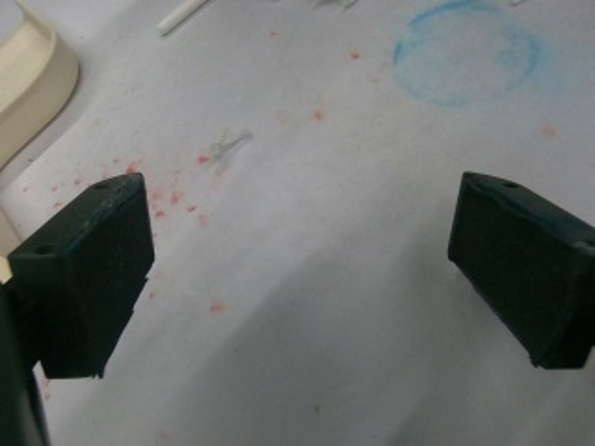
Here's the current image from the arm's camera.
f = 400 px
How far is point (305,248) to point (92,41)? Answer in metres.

Around 0.176m

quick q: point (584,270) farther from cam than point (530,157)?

No

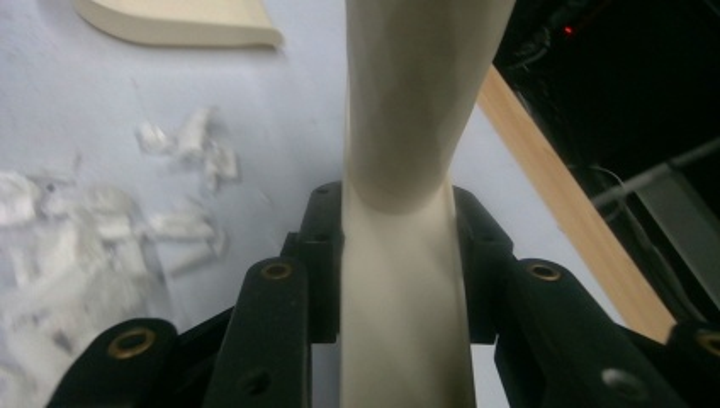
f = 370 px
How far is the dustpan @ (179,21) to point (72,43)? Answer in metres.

Around 0.047m

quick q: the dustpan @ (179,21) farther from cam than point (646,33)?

No

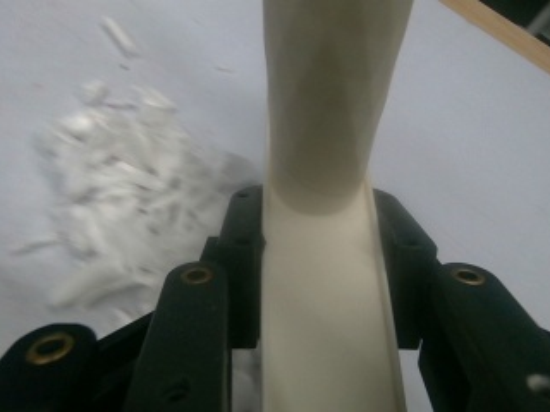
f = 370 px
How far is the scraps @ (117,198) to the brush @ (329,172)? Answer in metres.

Around 0.110m

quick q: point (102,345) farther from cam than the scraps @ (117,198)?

No

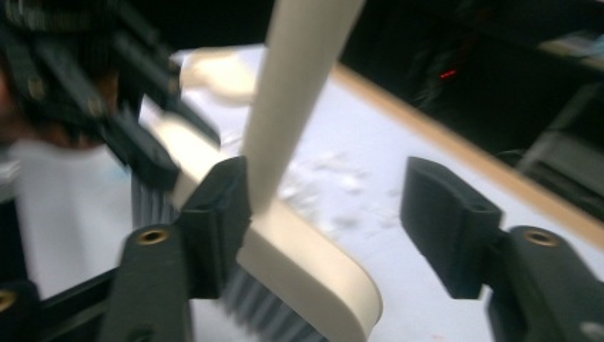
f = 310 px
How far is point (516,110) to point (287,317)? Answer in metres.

Around 1.776m

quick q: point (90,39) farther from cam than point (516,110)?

No

